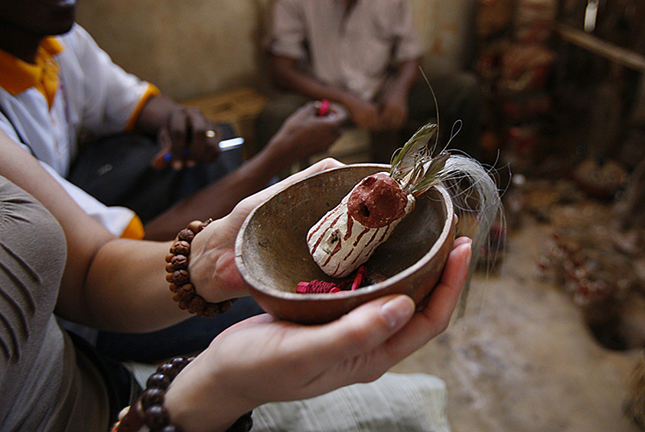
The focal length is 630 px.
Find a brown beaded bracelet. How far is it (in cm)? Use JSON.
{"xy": [184, 277], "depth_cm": 49.5}
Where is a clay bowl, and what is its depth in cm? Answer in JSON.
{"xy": [294, 263], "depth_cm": 49.1}
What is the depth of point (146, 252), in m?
0.534
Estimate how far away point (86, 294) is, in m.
0.536
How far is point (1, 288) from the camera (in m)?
0.420
